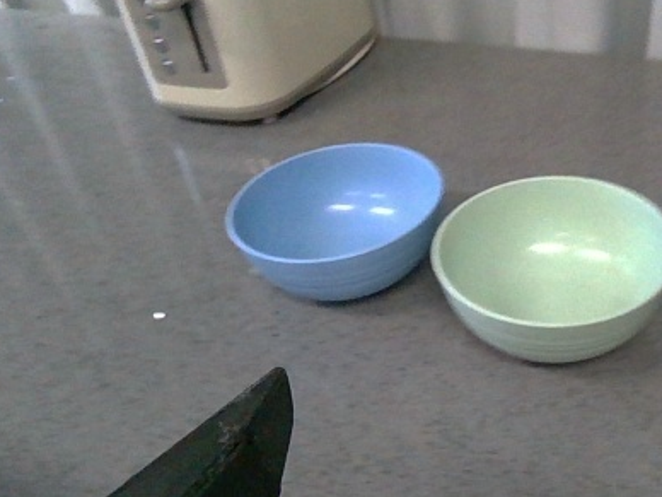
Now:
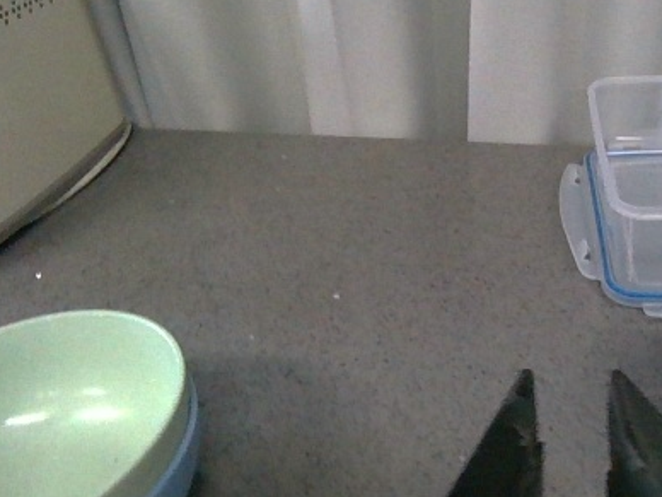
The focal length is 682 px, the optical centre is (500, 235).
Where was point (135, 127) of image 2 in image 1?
[379, 35]
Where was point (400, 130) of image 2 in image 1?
[589, 47]
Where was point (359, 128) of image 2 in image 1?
[555, 43]
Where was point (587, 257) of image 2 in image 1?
out of view
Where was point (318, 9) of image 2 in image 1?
out of view
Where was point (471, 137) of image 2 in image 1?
[650, 55]
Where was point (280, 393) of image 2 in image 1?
hidden
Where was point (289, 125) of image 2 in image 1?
[497, 39]
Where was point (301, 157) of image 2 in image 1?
[506, 63]
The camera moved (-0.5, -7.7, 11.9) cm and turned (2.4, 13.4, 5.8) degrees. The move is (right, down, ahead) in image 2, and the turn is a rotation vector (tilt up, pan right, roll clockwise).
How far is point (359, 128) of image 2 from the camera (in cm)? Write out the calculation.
In image 1: (555, 43)
Lens distortion: small
Without the rotation = (555, 43) rotated by (-2.4, -13.4, -5.8) degrees = (377, 75)
Shift in y = 75 - 128 = -53 px
Pixels from centre = 75 - 235 = -160 px
Depth = (focal length * move down - pixels from centre * move ahead) / shift = (682 * (-7.7) - (-160) * 11.9) / (-53) = (-5251.4 - (-1904)) / (-53) = -3347.4 / (-53) = 63.2 cm
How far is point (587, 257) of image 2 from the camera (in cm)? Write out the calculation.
In image 1: out of view, so can't triangulate
Estimated depth ≈ 46.0 cm
